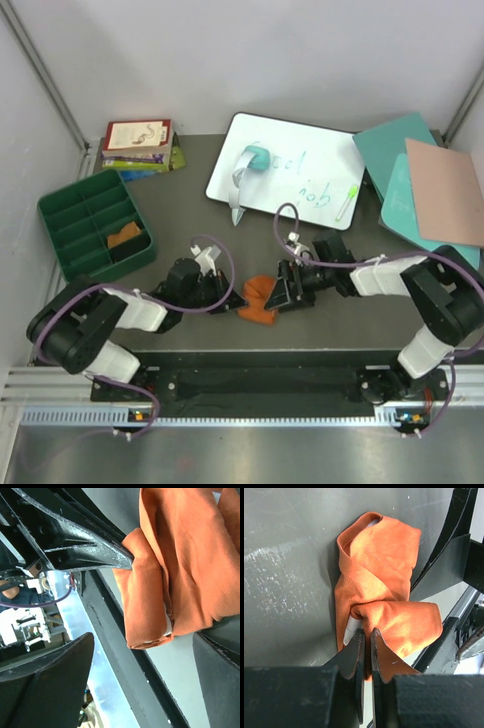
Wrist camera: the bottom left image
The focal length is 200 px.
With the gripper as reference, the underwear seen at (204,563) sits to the right.
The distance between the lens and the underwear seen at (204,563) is 10.8 cm.
